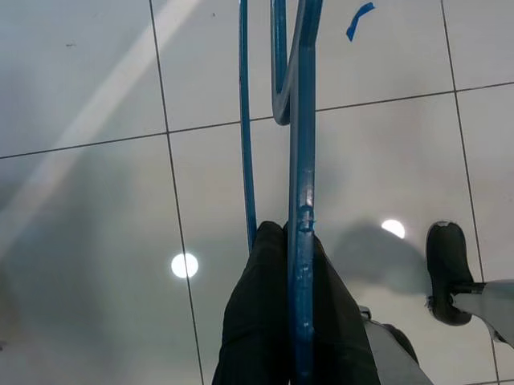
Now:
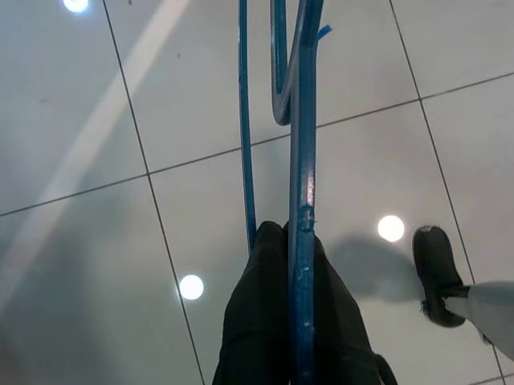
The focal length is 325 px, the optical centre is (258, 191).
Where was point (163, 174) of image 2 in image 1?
[183, 135]
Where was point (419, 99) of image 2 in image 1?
[454, 91]
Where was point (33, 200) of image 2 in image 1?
[48, 145]
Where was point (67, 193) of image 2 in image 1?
[84, 142]
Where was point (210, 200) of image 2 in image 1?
[227, 168]
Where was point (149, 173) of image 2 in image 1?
[169, 132]
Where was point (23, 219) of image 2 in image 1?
[36, 163]
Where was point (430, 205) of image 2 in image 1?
[449, 201]
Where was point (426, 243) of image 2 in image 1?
[441, 238]
